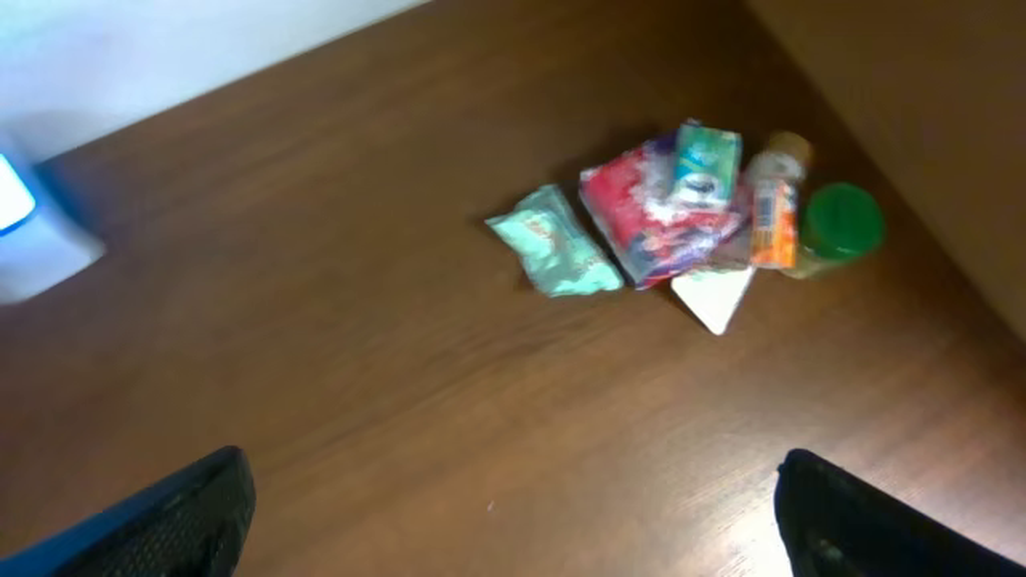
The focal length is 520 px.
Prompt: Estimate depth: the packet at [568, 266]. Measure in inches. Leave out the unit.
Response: 19

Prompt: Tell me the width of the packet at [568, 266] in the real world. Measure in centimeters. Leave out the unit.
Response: 7

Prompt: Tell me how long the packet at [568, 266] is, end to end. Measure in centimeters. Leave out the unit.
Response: 11

